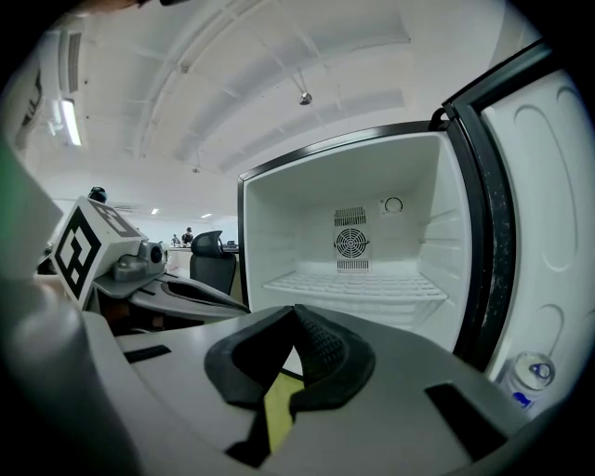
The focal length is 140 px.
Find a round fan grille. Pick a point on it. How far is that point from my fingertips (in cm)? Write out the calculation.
Where the fingertips would meet: at (287, 301), depth ≈ 10.7 cm
Round fan grille: at (351, 242), depth ≈ 37.5 cm
Forward = object depth − fingertip depth = 37.5 − 10.7 = 26.8 cm
Right of the fingertips ≈ 16.3 cm
Down from the fingertips ≈ -3.6 cm
Total distance = √(forward² + right² + down²) = √(26.8² + 16.3² + (-3.6)²) = 31.6 cm
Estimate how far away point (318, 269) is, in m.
0.425
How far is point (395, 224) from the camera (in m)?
0.319
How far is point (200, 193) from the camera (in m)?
3.506
